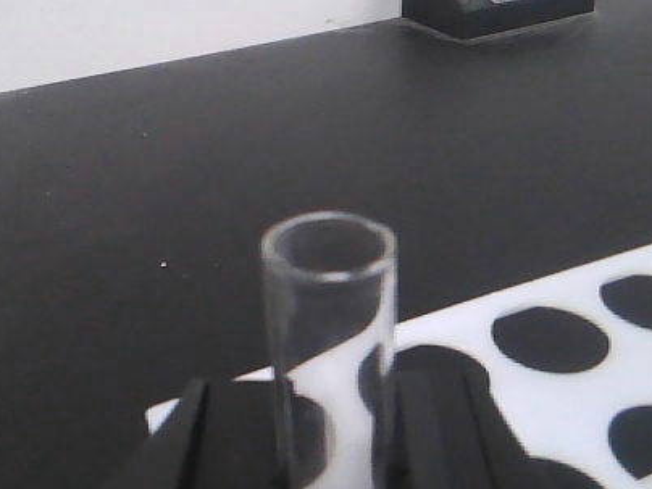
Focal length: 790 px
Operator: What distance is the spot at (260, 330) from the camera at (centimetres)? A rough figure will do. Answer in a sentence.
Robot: The estimated depth of the spot at (260, 330) from the camera is 32 cm.
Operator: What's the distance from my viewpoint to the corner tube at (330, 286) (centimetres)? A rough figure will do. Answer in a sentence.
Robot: From the lens, the corner tube at (330, 286) is about 9 cm away.
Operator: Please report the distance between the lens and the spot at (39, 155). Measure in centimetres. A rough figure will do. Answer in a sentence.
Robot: The distance between the lens and the spot at (39, 155) is 48 cm.
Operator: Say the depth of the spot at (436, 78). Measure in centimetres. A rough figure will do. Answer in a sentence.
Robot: From the viewpoint of this photo, the spot at (436, 78) is 58 cm away.
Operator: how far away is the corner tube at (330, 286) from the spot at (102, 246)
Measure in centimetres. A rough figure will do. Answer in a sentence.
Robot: The spot at (102, 246) and the corner tube at (330, 286) are 32 cm apart.
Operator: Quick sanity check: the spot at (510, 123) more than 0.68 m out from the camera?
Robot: nope
